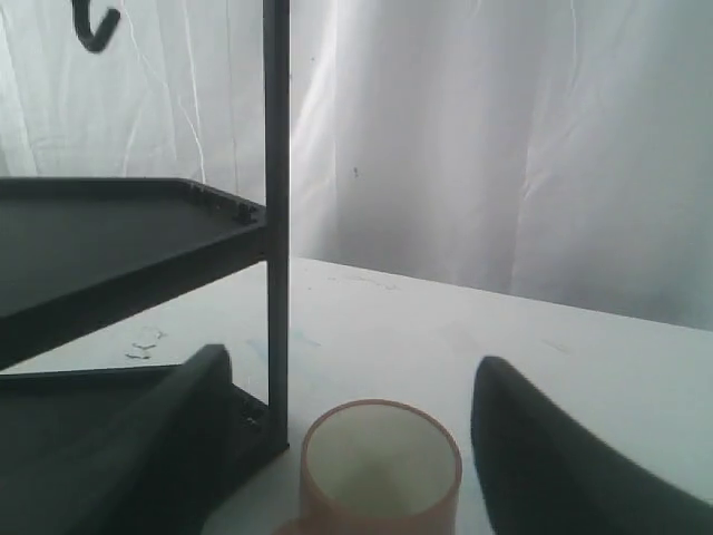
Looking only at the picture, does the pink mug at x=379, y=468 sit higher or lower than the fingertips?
lower
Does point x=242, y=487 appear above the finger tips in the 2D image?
no
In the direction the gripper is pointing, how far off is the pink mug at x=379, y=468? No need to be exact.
about 12 cm
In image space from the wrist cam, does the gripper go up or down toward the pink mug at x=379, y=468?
down
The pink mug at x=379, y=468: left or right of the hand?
right
